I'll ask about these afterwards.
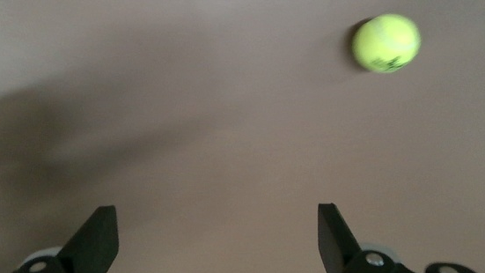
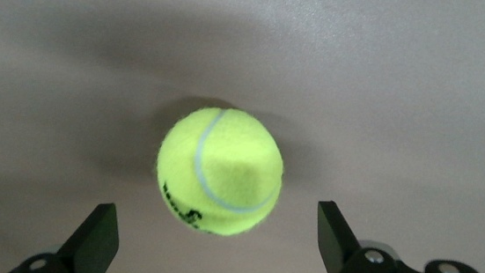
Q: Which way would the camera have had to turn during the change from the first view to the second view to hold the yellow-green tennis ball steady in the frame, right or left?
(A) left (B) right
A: A
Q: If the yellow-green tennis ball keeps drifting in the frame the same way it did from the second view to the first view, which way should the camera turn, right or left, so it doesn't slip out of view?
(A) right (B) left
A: A
